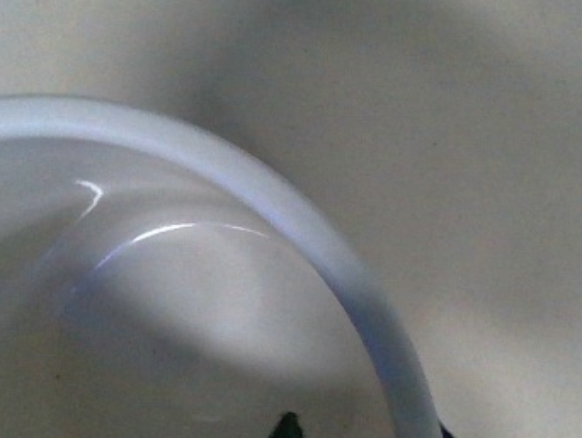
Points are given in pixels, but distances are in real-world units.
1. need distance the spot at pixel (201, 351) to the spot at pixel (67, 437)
Approximately 1.3 in.
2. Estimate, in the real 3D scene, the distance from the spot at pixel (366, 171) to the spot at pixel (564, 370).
Straight line: 2.5 in.
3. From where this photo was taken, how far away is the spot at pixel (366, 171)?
Roughly 6.3 in from the viewpoint.
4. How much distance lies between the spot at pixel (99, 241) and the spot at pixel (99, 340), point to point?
It comes to 0.9 in.
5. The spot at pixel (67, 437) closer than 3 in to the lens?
no
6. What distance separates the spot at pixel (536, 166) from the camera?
That's 6.0 in.
